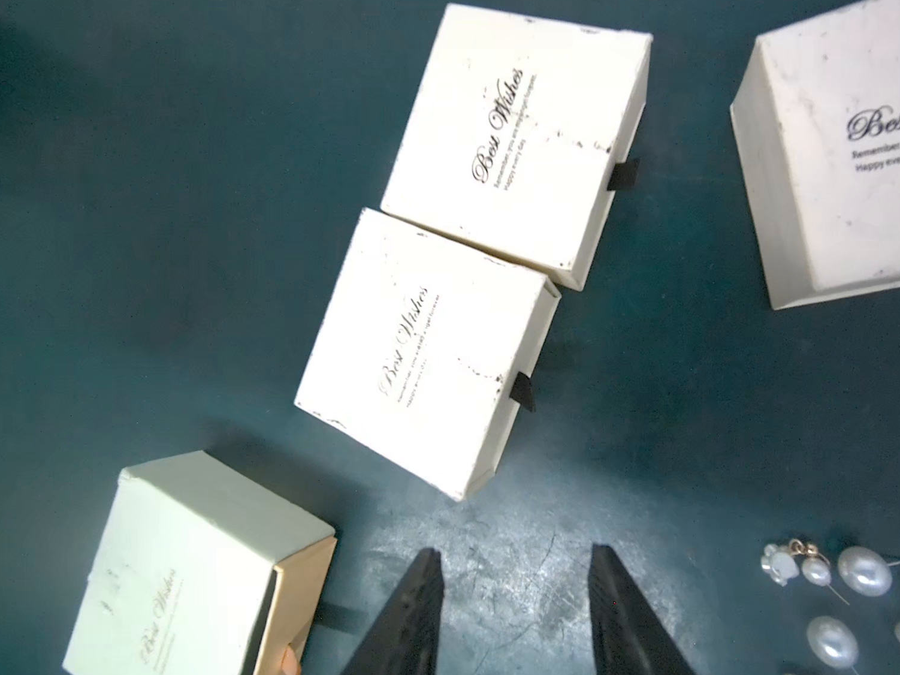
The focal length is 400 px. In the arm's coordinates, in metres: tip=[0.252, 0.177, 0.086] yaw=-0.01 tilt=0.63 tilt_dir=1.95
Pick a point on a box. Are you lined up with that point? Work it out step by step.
Box: pixel (533, 90)
Where the gripper would land if lowered vertically: (548, 497)
Offset right in the image ~ 0.001 m
Offset up in the image ~ 0.139 m
Image right, in the arm's axes = (cos(yaw), sin(yaw)) = (cos(-0.01), sin(-0.01)) = (1.000, -0.010)
Image up, in the arm's axes = (-sin(yaw), cos(yaw)) = (0.010, 1.000)
Move = offset right * image right + offset up * image up = 0.001 * (1.000, -0.010) + 0.139 * (0.010, 1.000) = (0.002, 0.139) m
New position = tip + move = (0.252, 0.177) + (0.002, 0.139) = (0.254, 0.316) m
Length of the move = sqrt(0.002**2 + 0.139**2) = 0.139 m
Lined up (within 0.02 m)? 0.139 >= 0.02, so no
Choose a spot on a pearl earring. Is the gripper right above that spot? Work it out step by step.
Pearl earring: pixel (777, 562)
Where the gripper would land if lowered vertically: (548, 497)
Offset right in the image ~ 0.081 m
Offset up in the image ~ -0.015 m
Image right, in the arm's axes = (cos(yaw), sin(yaw)) = (cos(-0.01), sin(-0.01)) = (1.000, -0.010)
Image up, in the arm's axes = (-sin(yaw), cos(yaw)) = (0.010, 1.000)
Move = offset right * image right + offset up * image up = 0.081 * (1.000, -0.010) + (-0.015) * (0.010, 1.000) = (0.081, -0.016) m
New position = tip + move = (0.252, 0.177) + (0.081, -0.016) = (0.333, 0.161) m
Length of the move = sqrt(0.081**2 + (-0.016)**2) = 0.083 m
Lined up (within 0.02 m)? 0.083 >= 0.02, so no
